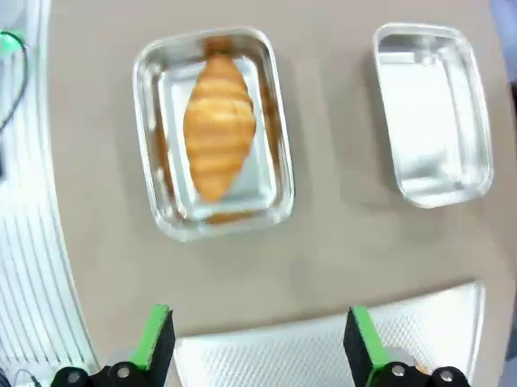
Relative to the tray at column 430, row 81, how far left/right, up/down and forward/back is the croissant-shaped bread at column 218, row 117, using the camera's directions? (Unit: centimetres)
left 24.0cm / down 7.4cm / back 4.4cm
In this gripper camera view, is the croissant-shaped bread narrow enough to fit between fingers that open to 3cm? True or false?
false
